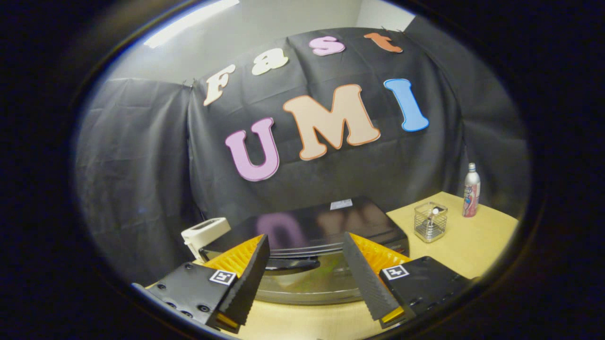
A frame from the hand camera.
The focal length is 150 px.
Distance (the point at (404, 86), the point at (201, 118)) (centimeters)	115.7
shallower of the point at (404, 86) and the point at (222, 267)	point at (222, 267)
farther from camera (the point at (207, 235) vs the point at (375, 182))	point at (375, 182)
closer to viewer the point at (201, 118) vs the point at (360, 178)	point at (360, 178)
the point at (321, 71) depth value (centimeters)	56.7
